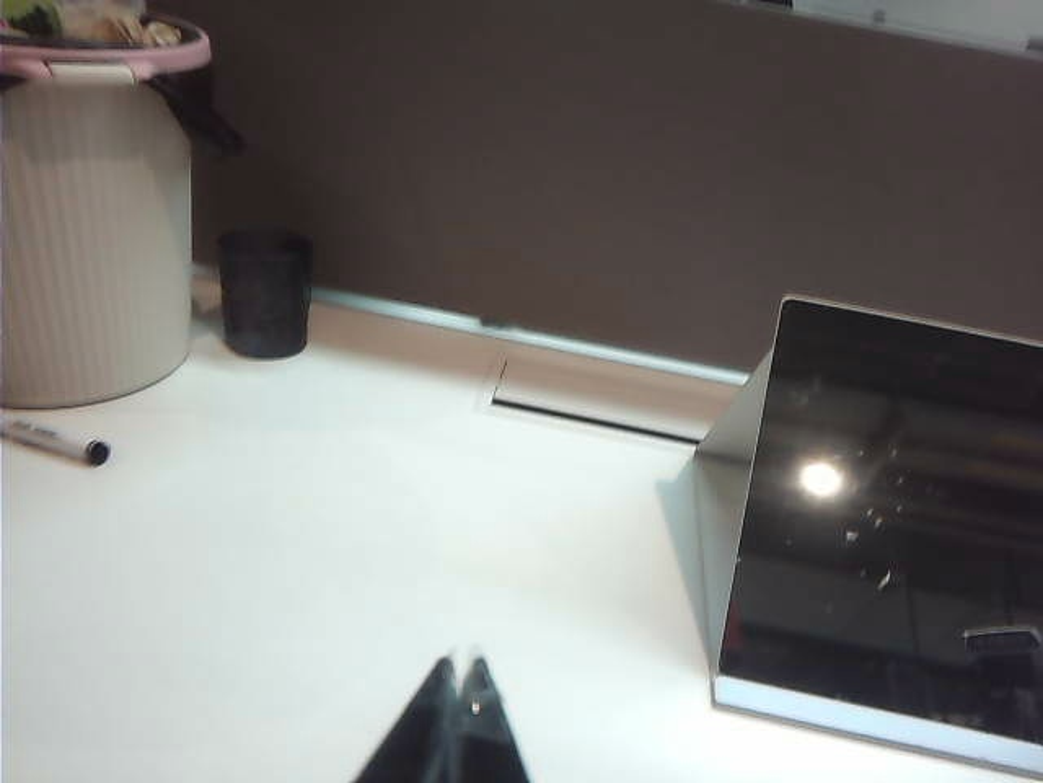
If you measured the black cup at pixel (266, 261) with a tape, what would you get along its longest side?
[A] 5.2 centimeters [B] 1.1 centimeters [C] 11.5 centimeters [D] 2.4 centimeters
C
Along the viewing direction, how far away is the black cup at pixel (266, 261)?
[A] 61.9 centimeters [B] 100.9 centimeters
A
